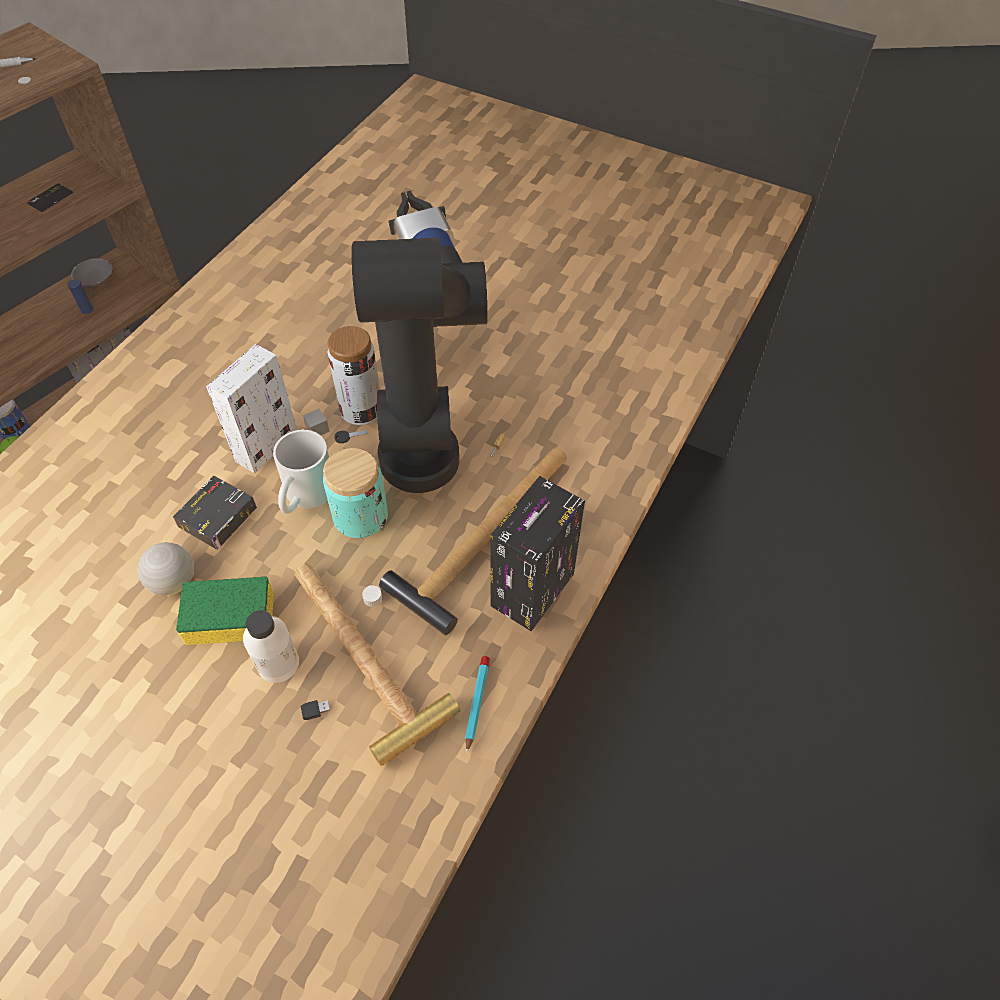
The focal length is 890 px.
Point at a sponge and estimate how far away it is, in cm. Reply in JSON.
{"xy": [221, 608], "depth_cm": 109.5}
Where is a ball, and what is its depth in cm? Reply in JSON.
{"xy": [165, 568], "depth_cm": 110.3}
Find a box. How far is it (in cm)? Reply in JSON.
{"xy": [534, 552], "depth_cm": 99.2}
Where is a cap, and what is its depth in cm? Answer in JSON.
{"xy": [372, 596], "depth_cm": 113.7}
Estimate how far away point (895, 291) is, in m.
2.645
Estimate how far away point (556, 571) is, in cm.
108.3
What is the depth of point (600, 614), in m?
2.021
